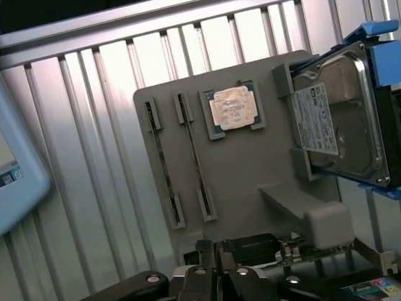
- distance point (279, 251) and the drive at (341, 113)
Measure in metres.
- 0.142 m
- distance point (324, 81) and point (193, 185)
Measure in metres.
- 0.175 m
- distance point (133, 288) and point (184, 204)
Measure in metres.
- 0.243 m
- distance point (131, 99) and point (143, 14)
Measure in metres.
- 0.098 m
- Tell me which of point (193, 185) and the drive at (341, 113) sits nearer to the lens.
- the drive at (341, 113)
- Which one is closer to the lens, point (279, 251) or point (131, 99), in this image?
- point (279, 251)
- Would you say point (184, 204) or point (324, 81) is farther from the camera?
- point (184, 204)
